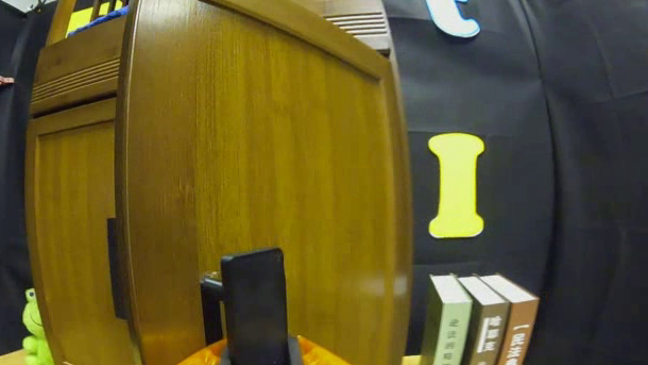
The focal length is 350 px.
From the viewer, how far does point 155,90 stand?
0.431 feet

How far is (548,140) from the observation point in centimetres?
93.2

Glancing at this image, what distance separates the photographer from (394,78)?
0.364m

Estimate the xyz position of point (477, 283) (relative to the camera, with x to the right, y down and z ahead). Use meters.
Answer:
(0.269, 0.190, 0.518)

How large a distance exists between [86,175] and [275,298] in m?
0.422

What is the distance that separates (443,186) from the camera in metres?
0.958

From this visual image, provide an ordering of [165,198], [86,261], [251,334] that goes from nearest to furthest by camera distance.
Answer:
[251,334] → [165,198] → [86,261]

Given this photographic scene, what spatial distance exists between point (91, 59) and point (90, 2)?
0.820 m

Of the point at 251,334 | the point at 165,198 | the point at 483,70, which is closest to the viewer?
the point at 251,334

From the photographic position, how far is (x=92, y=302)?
38.6cm

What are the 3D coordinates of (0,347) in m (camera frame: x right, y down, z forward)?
(-1.139, 0.712, 0.667)

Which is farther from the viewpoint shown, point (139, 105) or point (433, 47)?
point (433, 47)

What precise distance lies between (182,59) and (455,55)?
40.46 inches

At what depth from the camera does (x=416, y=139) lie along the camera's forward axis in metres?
0.963

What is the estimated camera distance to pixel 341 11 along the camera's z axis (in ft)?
1.228

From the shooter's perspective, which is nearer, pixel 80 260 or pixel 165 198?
pixel 165 198

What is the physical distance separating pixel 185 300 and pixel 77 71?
493 millimetres

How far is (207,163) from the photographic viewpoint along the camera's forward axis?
0.155m

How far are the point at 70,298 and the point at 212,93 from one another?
0.477 metres

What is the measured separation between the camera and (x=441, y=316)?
17.34 inches

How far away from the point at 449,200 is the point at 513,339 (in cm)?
60.9

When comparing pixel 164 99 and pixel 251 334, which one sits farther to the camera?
pixel 164 99

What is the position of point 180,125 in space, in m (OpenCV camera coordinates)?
(-0.065, -0.030, 0.143)
